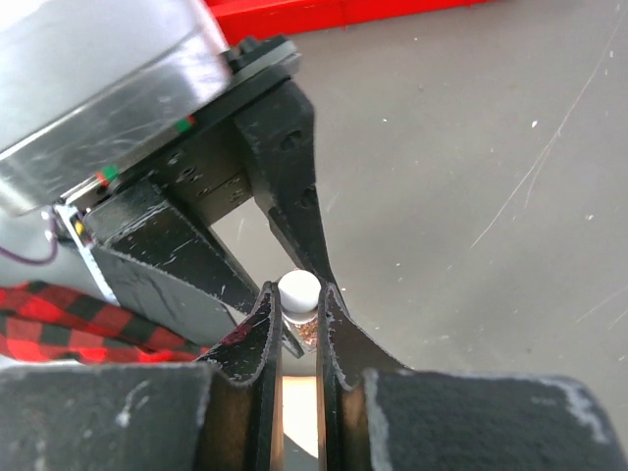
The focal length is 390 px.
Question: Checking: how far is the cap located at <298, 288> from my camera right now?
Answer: It's about 0.132 metres away.

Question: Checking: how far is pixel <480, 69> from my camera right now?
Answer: It's about 0.435 metres away.

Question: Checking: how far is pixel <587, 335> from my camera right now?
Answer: It's about 0.374 metres away.

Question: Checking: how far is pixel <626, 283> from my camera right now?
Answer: It's about 0.373 metres away.

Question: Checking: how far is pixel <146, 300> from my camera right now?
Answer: It's about 0.477 metres away.

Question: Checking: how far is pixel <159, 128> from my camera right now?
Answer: It's about 0.064 metres away.

